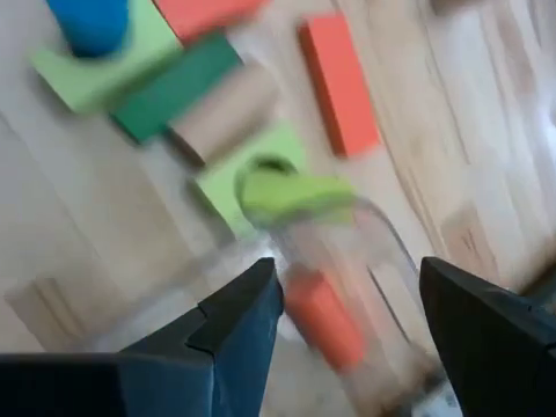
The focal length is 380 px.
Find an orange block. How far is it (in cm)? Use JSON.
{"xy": [326, 319], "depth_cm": 23.3}
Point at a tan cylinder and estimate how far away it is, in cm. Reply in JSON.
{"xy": [225, 122], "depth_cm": 20.0}
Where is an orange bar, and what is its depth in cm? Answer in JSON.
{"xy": [338, 85], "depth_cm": 24.2}
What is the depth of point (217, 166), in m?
0.20
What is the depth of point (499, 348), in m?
0.07
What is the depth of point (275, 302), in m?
0.10
